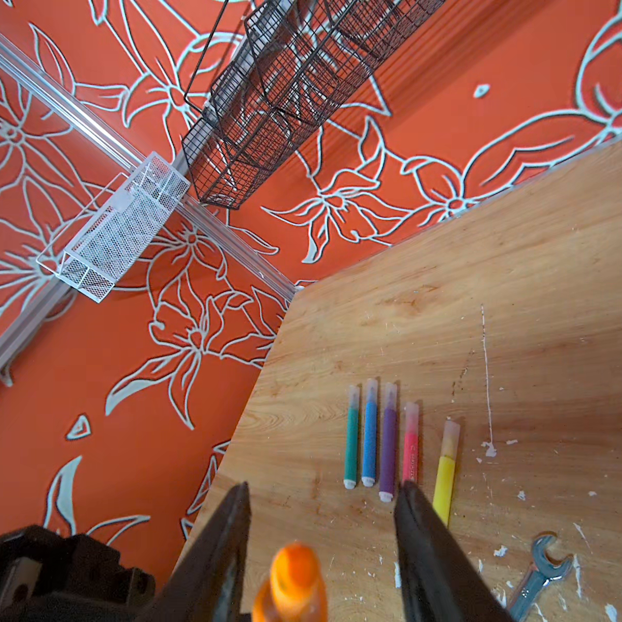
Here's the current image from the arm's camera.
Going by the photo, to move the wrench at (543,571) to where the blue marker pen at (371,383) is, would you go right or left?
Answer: Left.
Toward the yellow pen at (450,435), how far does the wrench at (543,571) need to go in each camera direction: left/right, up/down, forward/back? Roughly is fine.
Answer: 1 inch left / 2 inches up / 4 inches forward.
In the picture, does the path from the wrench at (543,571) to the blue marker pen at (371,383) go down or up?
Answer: Up.
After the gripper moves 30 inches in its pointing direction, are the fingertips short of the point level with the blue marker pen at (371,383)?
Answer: No.
